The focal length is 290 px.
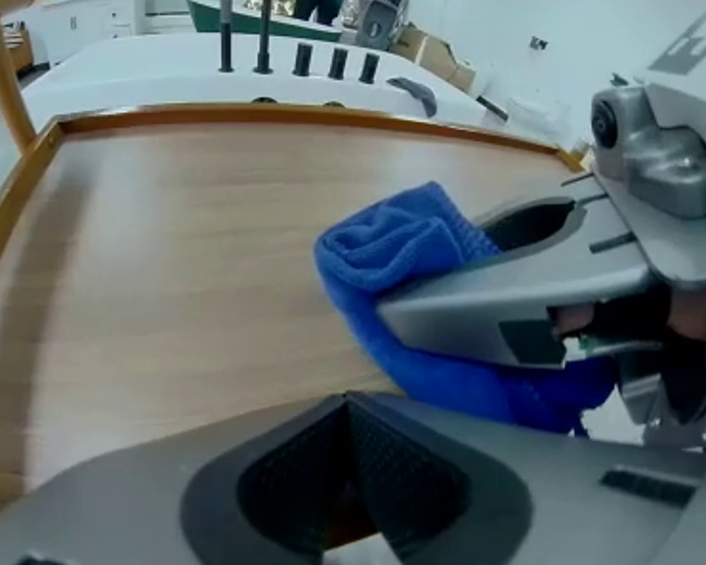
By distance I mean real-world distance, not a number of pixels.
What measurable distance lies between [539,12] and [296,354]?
4634 millimetres

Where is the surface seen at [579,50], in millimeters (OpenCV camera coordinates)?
(2570, -2507, 2157)

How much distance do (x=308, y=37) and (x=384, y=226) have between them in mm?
2478

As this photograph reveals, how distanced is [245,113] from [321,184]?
4.21 inches

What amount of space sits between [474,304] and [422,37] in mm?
3249

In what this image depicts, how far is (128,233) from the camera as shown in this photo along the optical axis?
5.64 inches

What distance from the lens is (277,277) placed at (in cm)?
15.4

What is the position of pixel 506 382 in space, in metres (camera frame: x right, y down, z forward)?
(0.060, 0.040, 0.104)

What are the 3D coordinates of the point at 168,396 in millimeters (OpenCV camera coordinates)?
(-78, 50, 109)

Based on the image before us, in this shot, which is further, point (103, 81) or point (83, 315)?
point (103, 81)

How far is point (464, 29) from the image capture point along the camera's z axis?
3130 millimetres

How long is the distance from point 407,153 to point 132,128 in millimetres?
254

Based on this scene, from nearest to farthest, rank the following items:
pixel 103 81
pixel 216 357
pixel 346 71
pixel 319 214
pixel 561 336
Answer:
pixel 561 336, pixel 216 357, pixel 319 214, pixel 103 81, pixel 346 71

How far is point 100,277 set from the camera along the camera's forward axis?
125 millimetres

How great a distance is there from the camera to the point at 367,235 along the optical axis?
126 millimetres

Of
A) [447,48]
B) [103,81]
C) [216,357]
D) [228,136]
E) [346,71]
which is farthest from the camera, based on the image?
[447,48]

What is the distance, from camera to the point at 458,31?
10.291ft

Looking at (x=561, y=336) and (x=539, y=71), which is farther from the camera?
(x=539, y=71)

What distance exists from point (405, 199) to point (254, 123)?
188mm

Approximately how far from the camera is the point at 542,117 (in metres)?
2.296

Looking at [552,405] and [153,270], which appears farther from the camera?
[153,270]

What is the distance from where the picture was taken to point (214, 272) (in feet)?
0.479

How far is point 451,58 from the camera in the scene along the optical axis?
7.761 ft
